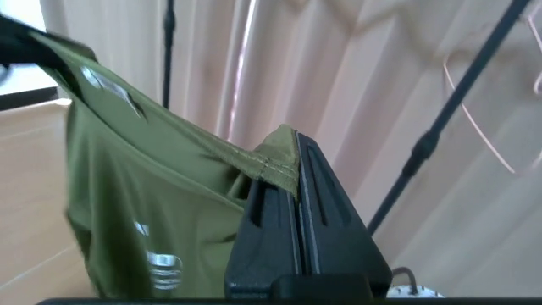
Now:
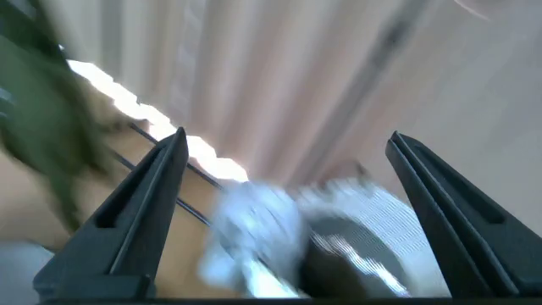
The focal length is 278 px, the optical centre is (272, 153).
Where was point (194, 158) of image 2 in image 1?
hidden
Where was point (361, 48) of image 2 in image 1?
[395, 142]
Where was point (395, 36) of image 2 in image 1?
[425, 150]
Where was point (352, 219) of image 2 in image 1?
out of view
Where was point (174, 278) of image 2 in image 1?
out of view
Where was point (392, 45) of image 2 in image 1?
[424, 158]
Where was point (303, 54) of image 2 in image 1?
[337, 150]
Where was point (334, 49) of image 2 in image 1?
[368, 143]
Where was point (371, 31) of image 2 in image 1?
[404, 127]
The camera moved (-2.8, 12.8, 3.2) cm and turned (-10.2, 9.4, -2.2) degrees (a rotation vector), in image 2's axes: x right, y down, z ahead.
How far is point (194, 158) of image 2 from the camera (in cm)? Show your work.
Match in image 1: hidden, so can't triangulate
Depth by eye: about 117.7 cm
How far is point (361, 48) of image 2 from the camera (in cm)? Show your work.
Match in image 1: (395, 142)
Lens distortion: small
Corrected for the turn = (395, 142) rotated by (10.2, -9.4, 2.2) degrees = (347, 97)
Parallax in y = 97 - 48 = 49 px
Pixels from centre = 97 - 153 = -56 px
Depth = (focal length * move down - pixels from centre * move ahead) / parallax = (278 * 12.8 - (-56) * 3.2) / 49 = (3558.4 - (-179.2)) / 49 = 3737.6 / 49 = 76.3 cm
